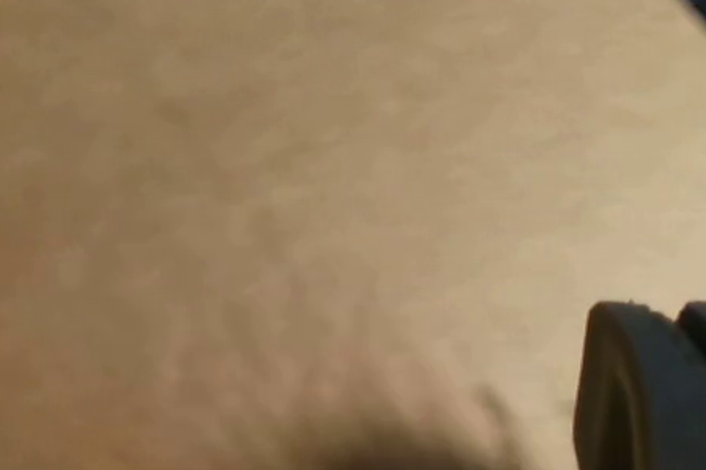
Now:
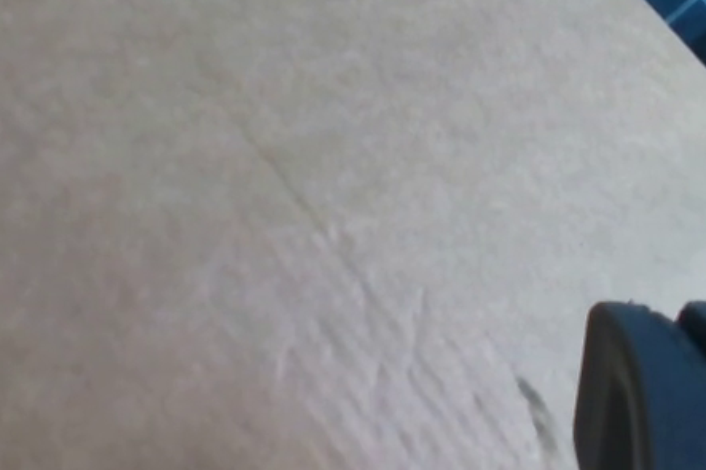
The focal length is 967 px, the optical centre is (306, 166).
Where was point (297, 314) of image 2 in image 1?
[192, 306]
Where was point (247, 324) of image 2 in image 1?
[125, 320]
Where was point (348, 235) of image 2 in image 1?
[264, 206]
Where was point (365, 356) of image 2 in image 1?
[279, 356]
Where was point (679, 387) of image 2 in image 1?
on the gripper
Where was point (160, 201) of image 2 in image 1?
[17, 168]
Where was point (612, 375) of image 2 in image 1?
on the gripper
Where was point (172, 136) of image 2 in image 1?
[41, 88]
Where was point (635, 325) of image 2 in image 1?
on the gripper
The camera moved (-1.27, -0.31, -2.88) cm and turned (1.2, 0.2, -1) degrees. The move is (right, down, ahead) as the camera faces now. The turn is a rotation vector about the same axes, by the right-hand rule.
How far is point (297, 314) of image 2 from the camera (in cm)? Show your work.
In image 1: (192, 306)
Lens distortion: small
With the camera's turn undone = (192, 306) rotated by (-1.2, -0.2, 1) degrees = (186, 325)
Shift in x = 186 - 297 = -111 px
Pixels from centre = 186 - 306 = -120 px
Depth = (focal length * move right - pixels from centre * move ahead) / shift = (967 * (-1.27) - (-120) * (-2.88)) / (-111) = (-1228.09 - 345.6) / (-111) = -1573.69 / (-111) = 14.2 cm
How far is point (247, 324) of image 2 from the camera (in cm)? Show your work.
In image 1: (125, 320)
Lens distortion: small
With the camera's turn undone = (125, 320) rotated by (-1.2, -0.2, 1) degrees = (118, 338)
Shift in x = 118 - 247 = -129 px
Pixels from centre = 118 - 306 = -188 px
Depth = (focal length * move right - pixels from centre * move ahead) / shift = (967 * (-1.27) - (-188) * (-2.88)) / (-129) = (-1228.09 - 541.44) / (-129) = -1769.53 / (-129) = 13.7 cm
